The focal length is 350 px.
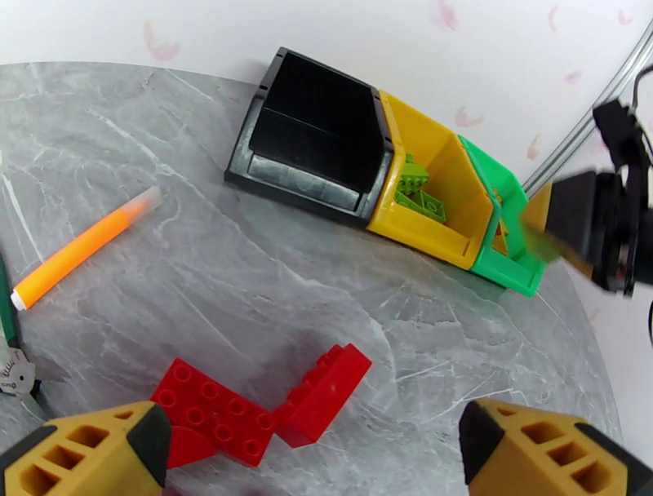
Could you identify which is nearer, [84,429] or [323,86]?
[84,429]

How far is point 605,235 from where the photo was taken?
0.153 meters

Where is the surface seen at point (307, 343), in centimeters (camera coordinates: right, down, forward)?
(-0.6, 5.8, 22.4)

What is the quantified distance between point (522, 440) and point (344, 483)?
0.494 ft

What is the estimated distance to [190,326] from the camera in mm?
195

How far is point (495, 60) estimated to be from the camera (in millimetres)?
414

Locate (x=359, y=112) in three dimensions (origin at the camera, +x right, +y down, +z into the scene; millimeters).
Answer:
(47, -158, 355)

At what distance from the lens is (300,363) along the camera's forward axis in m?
0.213

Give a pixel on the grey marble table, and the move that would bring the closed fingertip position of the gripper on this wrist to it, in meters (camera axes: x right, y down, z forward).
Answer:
(457,326), offset (0.130, 0.018, 0.208)

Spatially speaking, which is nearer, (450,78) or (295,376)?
(295,376)

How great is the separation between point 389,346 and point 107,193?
0.243 meters

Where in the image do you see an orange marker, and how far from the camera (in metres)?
(82, 249), 0.175 metres

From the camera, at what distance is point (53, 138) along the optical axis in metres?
0.218

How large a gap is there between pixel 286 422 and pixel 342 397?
0.115ft

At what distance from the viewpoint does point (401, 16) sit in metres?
0.350

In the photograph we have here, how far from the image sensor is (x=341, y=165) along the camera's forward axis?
0.360 m

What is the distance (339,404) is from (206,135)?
10.32 inches

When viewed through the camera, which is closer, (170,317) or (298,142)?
(170,317)

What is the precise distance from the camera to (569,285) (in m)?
0.509
